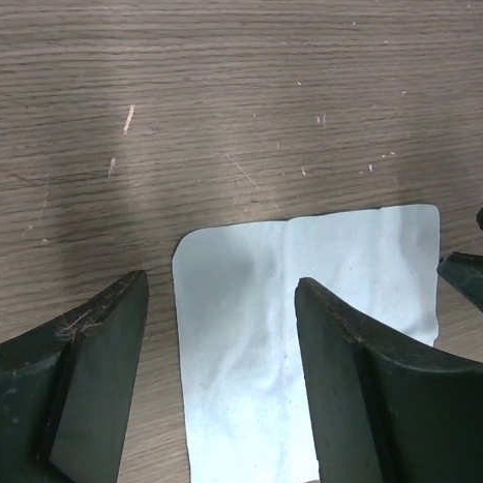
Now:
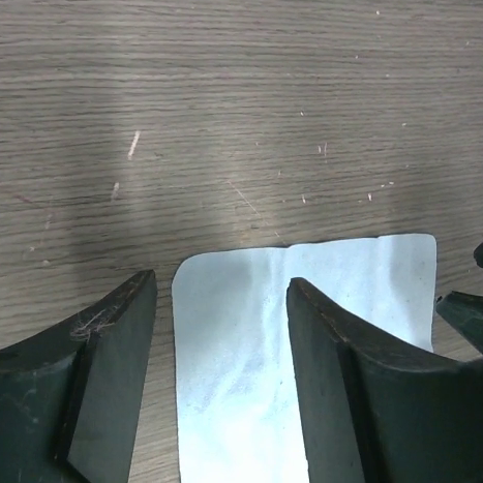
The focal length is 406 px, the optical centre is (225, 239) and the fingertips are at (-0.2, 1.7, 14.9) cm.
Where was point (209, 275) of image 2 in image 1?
[210, 251]
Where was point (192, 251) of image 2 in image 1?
[193, 227]
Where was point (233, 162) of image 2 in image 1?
[230, 135]
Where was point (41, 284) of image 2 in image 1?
[42, 263]
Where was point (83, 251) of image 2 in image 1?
[82, 229]
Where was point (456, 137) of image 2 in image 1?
[458, 104]
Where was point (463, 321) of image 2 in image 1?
[464, 280]
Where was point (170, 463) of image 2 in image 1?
[177, 439]
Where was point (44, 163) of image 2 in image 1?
[39, 140]
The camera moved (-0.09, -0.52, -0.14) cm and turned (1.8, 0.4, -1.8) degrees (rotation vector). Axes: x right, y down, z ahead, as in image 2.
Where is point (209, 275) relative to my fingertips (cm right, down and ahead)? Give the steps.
Same point in image 1: (210, 251)
Lens distortion: small
Corrected for the turn = (210, 251) rotated by (-1.8, -0.4, 1.8) degrees = (207, 263)
Disparity in y = 263 - 275 = -12 px
Pixels from centre = 263 - 239 = 24 px
Depth = (focal length × move down - pixels from centre × move ahead) / disparity = (406 × (-0.52) - 24 × (-0.14)) / (-12) = (-211.12 - (-3.36)) / (-12) = -207.76 / (-12) = 17.3 cm
Right of the camera = (x - centre x) × depth / focal length = (209 - 225) × 17.3 / 406 = -0.7 cm
Down from the camera = (y - centre y) × depth / focal length = (275 - 239) × 17.3 / 406 = 1.5 cm
From the fingertips = (right, down, depth) - fingertips = (-0.7, 1.5, 17.3) - (-0.2, 1.7, 14.9) = (-0.5, -0.2, 2.4) cm
Is that point where the fingertips would close? no
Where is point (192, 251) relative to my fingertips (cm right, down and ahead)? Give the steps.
Same point in image 1: (193, 227)
Lens distortion: small, but the point shifts too little to triangulate reliably
Depth ≈ 16.0 cm
Right of the camera = (x - centre x) × depth / focal length = (192 - 225) × 16.0 / 406 = -1.3 cm
Down from the camera = (y - centre y) × depth / focal length = (251 - 239) × 16.0 / 406 = 0.5 cm
From the fingertips = (right, down, depth) - fingertips = (-1.3, 0.5, 16.0) - (-0.2, 1.7, 14.9) = (-1.1, -1.2, 1.1) cm
Is that point where the fingertips would close? no
